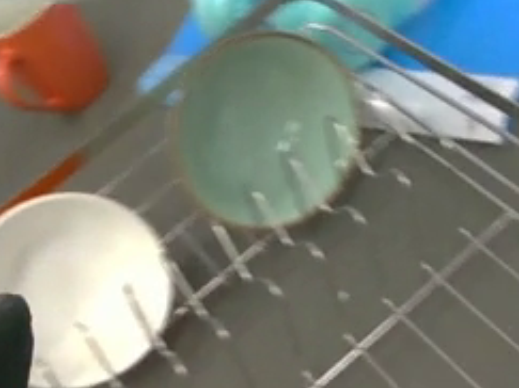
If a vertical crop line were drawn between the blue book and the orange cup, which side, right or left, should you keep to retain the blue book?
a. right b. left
a.
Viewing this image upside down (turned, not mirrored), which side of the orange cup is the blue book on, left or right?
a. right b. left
b.
